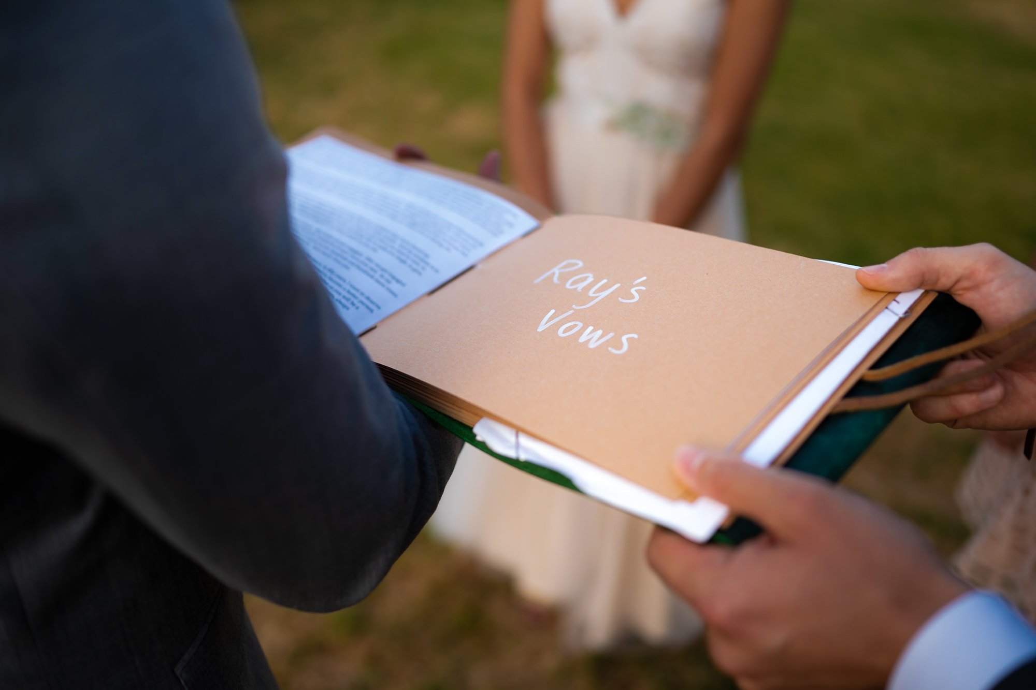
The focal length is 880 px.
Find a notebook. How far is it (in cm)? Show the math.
Location: (583, 327)
Edges: (298, 239), (837, 400)
Apparent size = √((837 - 298)² + (400 - 239)²) = 563 px
Physical size ≈ 25.1 cm
Distance = focal length · physical size / apparent size = 880 · 25.1 / 563 = 39.2 cm
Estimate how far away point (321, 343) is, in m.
0.29
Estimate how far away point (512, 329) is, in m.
0.40
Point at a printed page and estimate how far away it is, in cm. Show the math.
Location: (387, 227)
Edges: (290, 208), (534, 227)
Apparent size = √((534 - 290)² + (227 - 208)²) = 245 px
Physical size ≈ 14.0 cm
Distance = focal length · physical size / apparent size = 880 · 14.0 / 245 = 50.3 cm
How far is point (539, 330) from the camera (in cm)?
39.7
